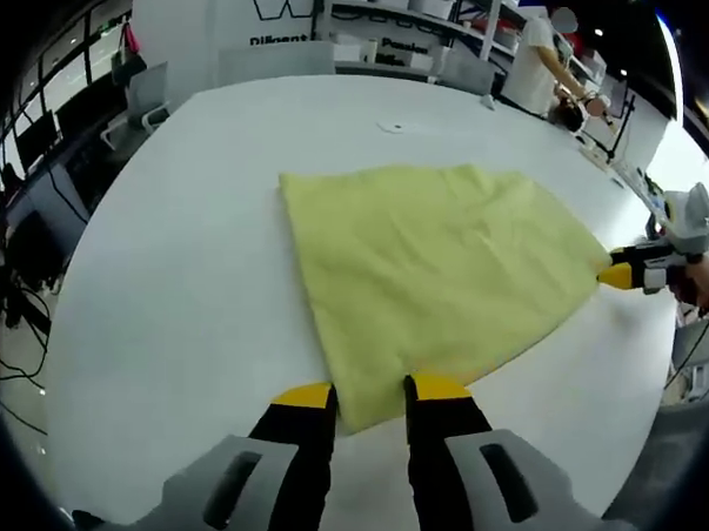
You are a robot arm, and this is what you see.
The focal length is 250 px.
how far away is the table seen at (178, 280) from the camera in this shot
~156 millimeters

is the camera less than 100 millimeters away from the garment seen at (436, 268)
No

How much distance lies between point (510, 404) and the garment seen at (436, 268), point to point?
~111 millimeters

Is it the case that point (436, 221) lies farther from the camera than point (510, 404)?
Yes

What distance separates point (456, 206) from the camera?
~226 millimeters

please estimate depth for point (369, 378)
~120 millimeters

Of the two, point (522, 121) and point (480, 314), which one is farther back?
Point (522, 121)

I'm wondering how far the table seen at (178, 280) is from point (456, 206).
~256 millimeters

